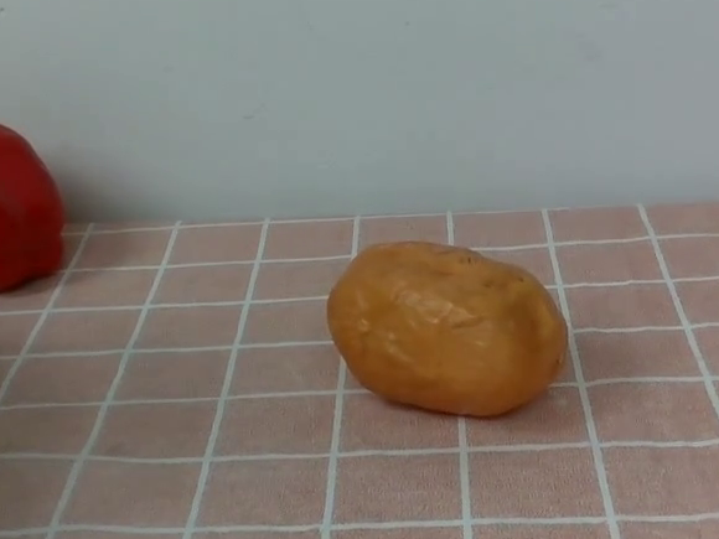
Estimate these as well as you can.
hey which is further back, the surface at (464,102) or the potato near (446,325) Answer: In terms of distance to the camera, between the surface at (464,102) and the potato near (446,325) the larger belongs to the surface at (464,102).
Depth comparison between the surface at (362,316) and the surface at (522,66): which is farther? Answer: Comparing the surface at (362,316) with the surface at (522,66), the object at greater depth is the surface at (522,66).
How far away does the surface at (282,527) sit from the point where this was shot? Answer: From the look of it, the surface at (282,527) is 14.6 in from the camera.
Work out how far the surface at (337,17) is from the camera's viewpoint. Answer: The distance between the lens and the surface at (337,17) is 21.2 in.
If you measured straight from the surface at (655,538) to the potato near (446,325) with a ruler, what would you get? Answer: The distance separating the surface at (655,538) and the potato near (446,325) is roughly 3.9 in.
